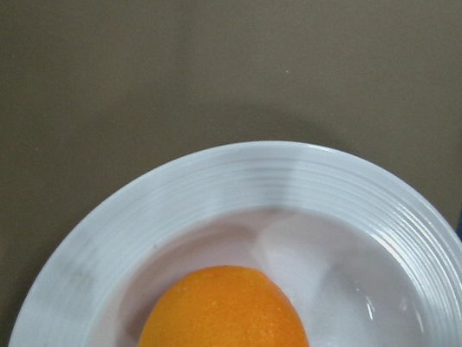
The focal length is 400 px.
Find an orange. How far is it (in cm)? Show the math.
Location: (224, 306)
Opposite edges: (153, 307), (293, 307)
Apparent size = 293 − 153 = 140 px
Actual size ≈ 6.2 cm
Distance from the camera = focal length × actual size / apparent size = 400 × 6.2 / 140 = 17.7 cm
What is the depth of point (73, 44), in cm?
19.0
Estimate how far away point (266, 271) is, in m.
0.204
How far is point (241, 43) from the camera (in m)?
0.205
